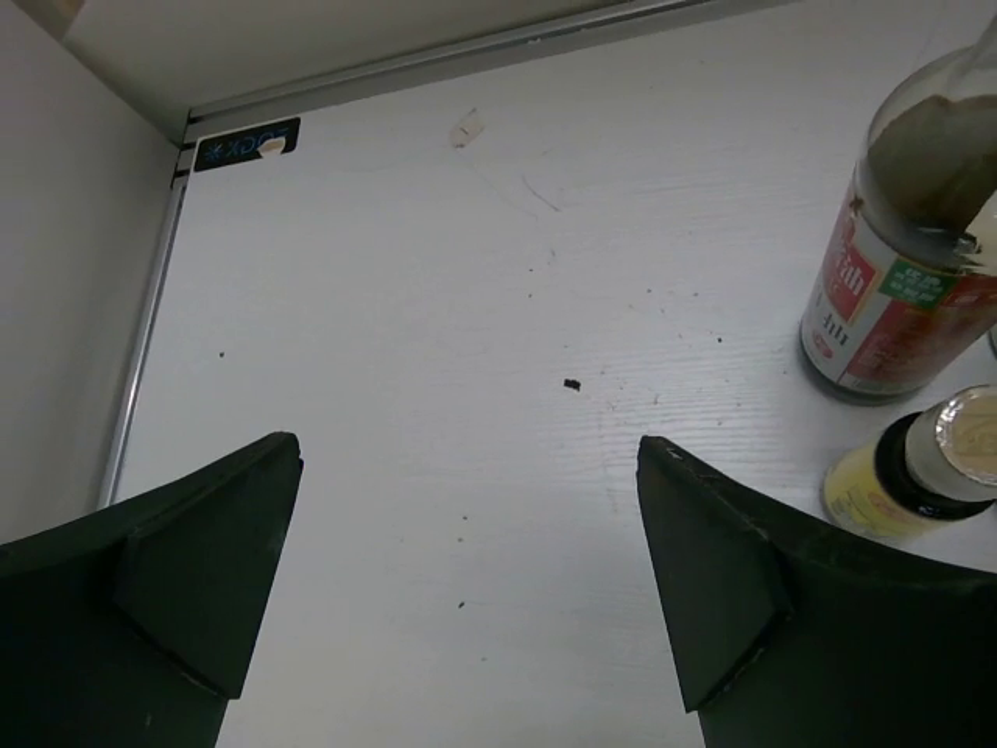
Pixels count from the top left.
How far are you from the tall bottle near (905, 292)? Measure from the fingertips. [inches]
Looks like 5.9 inches.
